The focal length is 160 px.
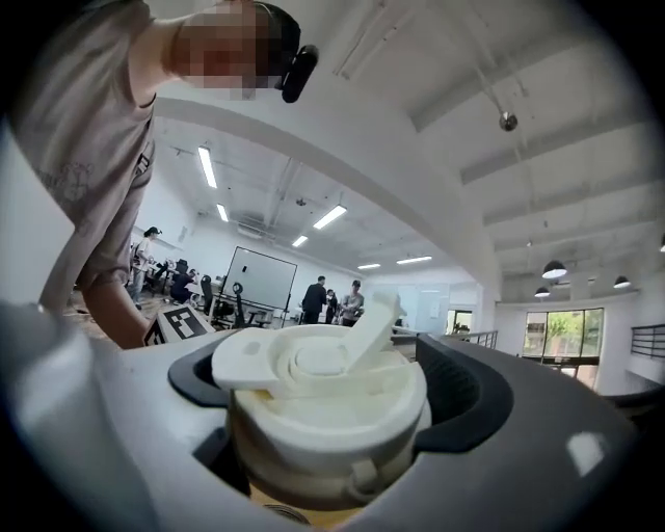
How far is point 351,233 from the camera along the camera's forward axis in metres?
5.568

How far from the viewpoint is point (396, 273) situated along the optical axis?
596.3 cm

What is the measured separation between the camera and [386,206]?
1.462m

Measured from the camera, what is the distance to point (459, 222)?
208.9 cm

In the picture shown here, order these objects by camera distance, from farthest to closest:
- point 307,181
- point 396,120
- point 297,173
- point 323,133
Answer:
point 307,181
point 297,173
point 396,120
point 323,133

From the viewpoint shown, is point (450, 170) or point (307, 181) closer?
point (450, 170)

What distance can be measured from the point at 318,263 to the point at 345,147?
534.2 centimetres

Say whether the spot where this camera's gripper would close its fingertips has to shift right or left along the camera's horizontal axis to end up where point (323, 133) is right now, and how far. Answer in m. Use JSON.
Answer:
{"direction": "left", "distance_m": 0.055}

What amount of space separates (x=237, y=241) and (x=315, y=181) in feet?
12.879

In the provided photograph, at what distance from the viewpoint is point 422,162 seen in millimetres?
1689

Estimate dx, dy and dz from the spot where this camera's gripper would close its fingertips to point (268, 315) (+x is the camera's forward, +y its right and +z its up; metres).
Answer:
(2.786, -1.239, -1.021)

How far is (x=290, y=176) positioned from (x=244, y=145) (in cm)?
110.4

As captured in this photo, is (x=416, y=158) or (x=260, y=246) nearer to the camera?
(x=416, y=158)

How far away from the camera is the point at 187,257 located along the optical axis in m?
4.508

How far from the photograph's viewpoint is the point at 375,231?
508.3 cm

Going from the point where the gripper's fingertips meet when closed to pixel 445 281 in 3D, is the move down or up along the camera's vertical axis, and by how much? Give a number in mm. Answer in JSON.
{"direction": "down", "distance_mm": 607}

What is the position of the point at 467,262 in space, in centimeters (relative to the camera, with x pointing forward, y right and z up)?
(217.6, 228.0, -2.3)

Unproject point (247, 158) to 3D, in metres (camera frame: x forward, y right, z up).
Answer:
(2.697, -1.738, 2.126)

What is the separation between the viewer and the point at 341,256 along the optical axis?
6.628 meters

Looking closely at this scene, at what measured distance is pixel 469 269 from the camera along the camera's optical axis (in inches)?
95.45

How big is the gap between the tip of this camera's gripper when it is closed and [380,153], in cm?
166.2

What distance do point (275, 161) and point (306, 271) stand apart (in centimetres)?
409.9

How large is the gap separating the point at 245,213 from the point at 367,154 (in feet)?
17.529

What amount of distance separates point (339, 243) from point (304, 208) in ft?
8.045

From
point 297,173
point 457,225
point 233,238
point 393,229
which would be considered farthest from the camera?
point 233,238

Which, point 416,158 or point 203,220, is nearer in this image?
point 416,158

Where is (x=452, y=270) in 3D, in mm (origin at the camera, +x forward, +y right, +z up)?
(4457, 3990, -321)
